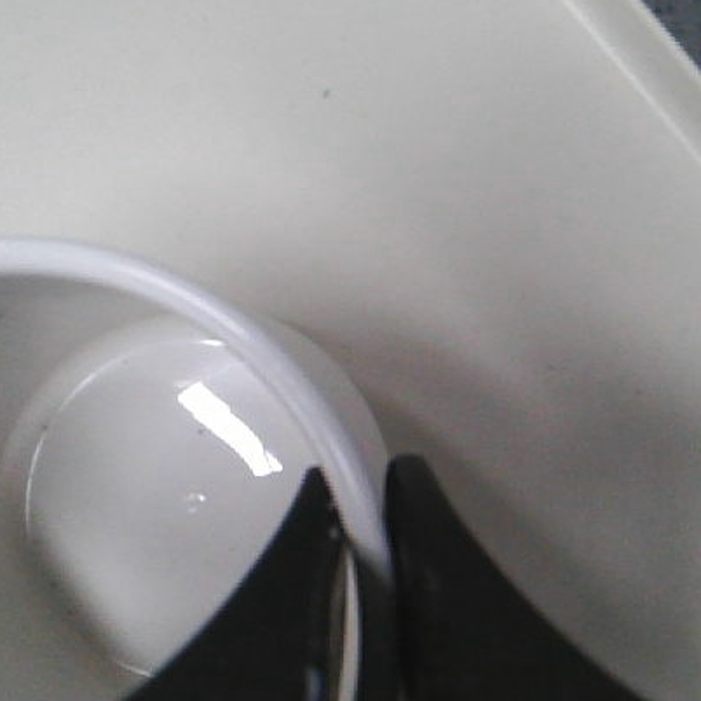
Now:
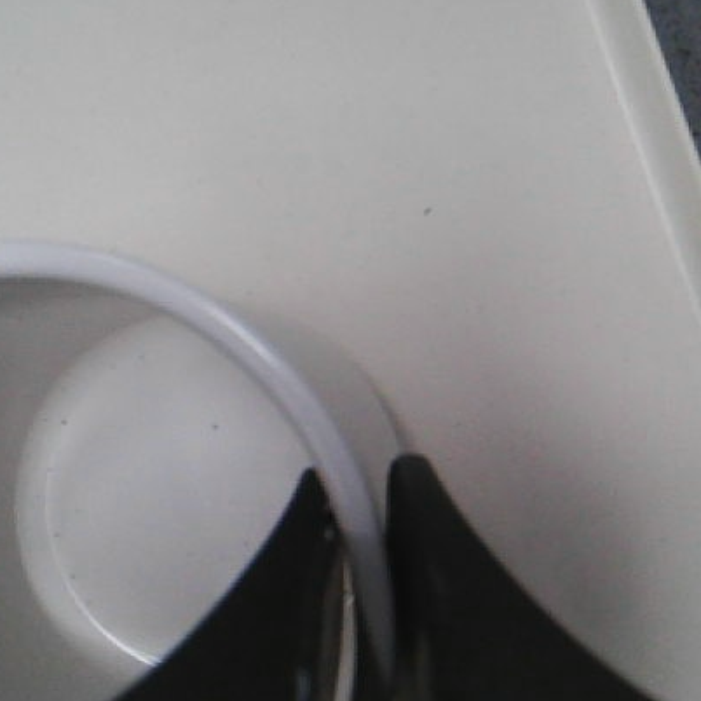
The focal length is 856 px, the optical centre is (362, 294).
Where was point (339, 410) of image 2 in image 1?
[305, 320]
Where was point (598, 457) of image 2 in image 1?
[590, 275]
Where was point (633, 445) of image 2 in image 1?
[622, 251]
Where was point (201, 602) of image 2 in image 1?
[215, 543]
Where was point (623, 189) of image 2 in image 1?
out of view
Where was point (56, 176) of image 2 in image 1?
out of view
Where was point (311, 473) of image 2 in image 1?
on the gripper
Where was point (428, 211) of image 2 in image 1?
[331, 93]
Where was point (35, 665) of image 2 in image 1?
[66, 649]
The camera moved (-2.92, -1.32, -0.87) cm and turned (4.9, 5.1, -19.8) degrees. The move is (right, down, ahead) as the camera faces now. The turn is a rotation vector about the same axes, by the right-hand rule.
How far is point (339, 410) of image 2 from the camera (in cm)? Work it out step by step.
Match in image 1: (305, 320)
Lens distortion: small
Without the rotation = (305, 320) rotated by (-4.9, -5.1, 19.8) degrees = (211, 358)
Parallax in x = 211 − 339 = -128 px
Pixels from centre = 211 − 362 = -151 px
Depth = (focal length × move right − pixels from centre × move ahead) ÷ parallax = (856 × (-2.92) − (-151) × (-0.87)) ÷ (-128) = (-2499.52 − 131.37) ÷ (-128) = -2630.89 ÷ (-128) = 20.6 cm
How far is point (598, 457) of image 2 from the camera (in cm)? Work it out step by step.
Match in image 1: (590, 275)
Lens distortion: small
Without the rotation = (590, 275) rotated by (-4.9, -5.1, 19.8) degrees = (493, 411)
Parallax in x = 493 − 598 = -105 px
Pixels from centre = 493 − 362 = 131 px
Depth = (focal length × move right − pixels from centre × move ahead) ÷ parallax = (856 × (-2.92) − 131 × (-0.87)) ÷ (-105) = (-2499.52 − (-113.97)) ÷ (-105) = -2385.55 ÷ (-105) = 22.7 cm
